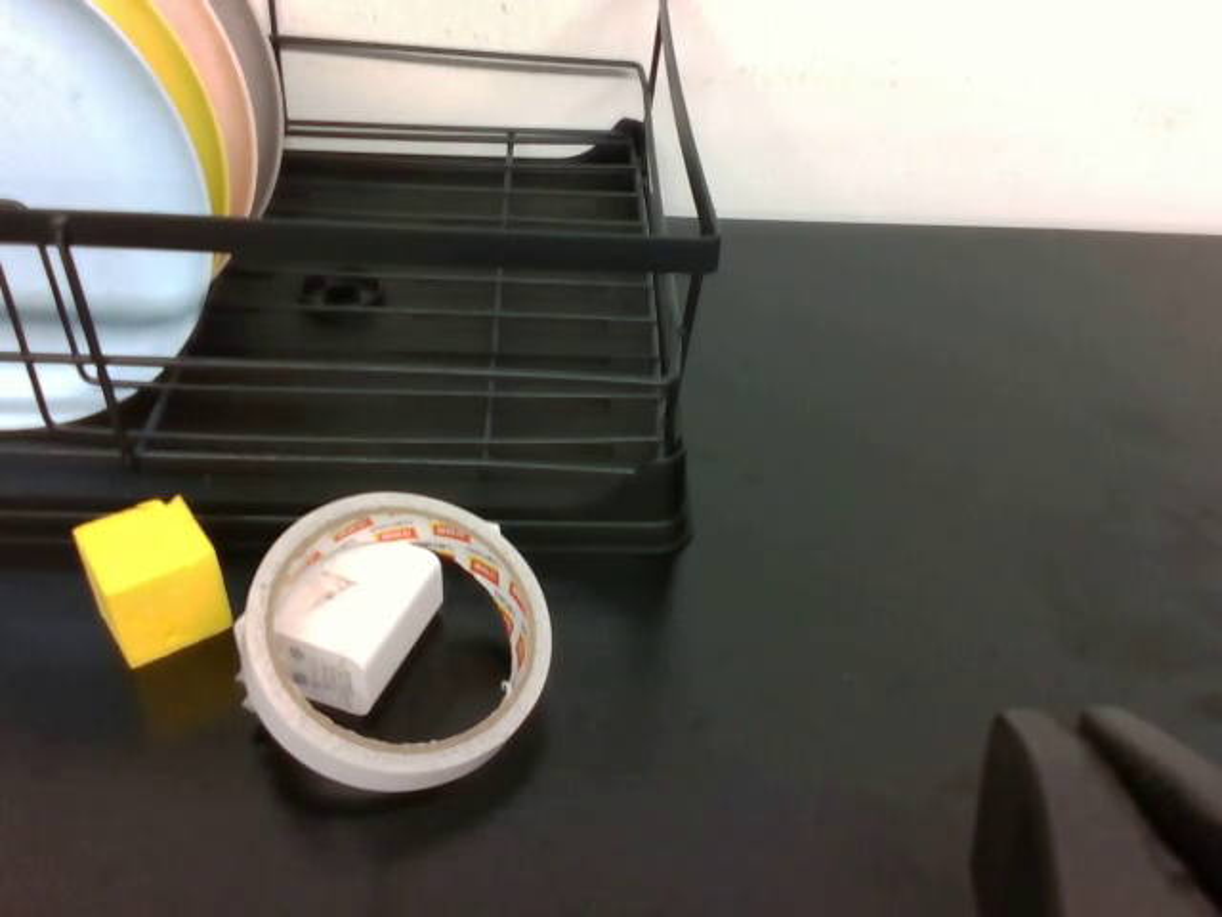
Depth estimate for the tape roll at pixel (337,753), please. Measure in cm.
33.0 centimeters, roughly.

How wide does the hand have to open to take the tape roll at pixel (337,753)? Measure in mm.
95 millimeters, roughly.

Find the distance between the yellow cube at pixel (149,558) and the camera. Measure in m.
0.376 meters or so.

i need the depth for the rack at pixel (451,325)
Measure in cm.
54.2 centimeters.

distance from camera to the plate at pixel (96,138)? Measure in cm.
I'd estimate 43.4 centimeters.

